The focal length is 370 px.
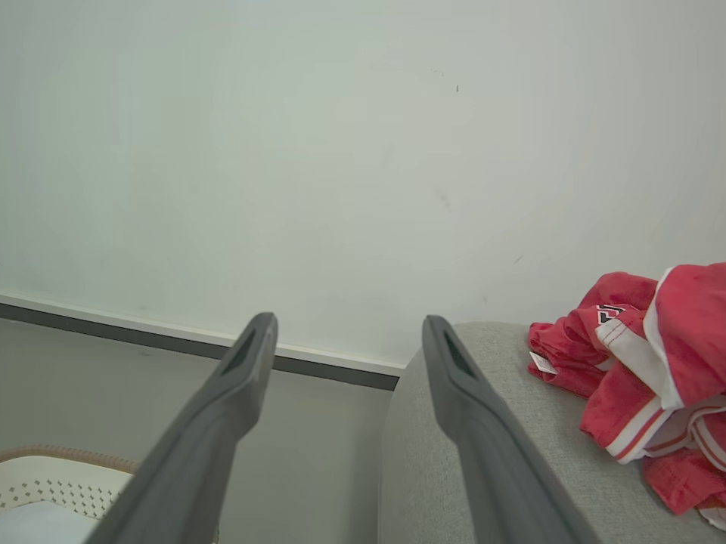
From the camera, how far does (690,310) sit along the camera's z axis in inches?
8.98

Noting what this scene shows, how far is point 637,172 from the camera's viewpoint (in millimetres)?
586

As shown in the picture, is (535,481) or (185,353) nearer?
(535,481)

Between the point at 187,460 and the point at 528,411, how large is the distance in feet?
1.016

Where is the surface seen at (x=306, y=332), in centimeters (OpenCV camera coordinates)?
(-11.9, 12.6, 75.5)

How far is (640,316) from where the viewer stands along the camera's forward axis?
264 millimetres

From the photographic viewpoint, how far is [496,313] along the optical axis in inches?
27.82

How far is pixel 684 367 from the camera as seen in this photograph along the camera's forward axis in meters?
0.208

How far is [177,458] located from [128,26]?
716 mm

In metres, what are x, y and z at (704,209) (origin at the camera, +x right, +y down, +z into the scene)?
(0.557, -0.103, 0.599)

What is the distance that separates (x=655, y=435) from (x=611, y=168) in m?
0.477

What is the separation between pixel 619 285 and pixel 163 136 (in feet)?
2.218

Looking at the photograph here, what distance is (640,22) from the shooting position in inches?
20.05

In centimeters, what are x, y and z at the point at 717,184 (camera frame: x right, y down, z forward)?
(56.1, -13.9, 58.1)

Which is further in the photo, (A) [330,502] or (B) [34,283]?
(B) [34,283]

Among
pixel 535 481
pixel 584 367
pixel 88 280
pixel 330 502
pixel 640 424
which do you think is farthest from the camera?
pixel 88 280

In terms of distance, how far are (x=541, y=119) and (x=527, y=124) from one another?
0.020 m

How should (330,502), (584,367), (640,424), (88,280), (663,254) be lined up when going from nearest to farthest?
(640,424)
(584,367)
(330,502)
(663,254)
(88,280)

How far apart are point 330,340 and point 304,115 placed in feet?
1.382

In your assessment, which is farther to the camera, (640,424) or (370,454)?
(370,454)

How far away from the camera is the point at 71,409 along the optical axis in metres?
0.611

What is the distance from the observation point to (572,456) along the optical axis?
25.9 cm

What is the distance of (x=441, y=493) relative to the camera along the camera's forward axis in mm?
275
